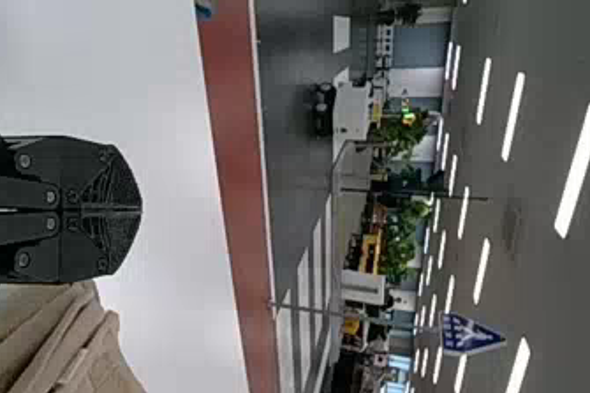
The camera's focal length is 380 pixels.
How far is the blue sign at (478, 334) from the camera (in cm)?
287.5
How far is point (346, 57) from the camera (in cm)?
735.3
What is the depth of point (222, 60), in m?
2.519
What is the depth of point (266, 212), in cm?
358.3
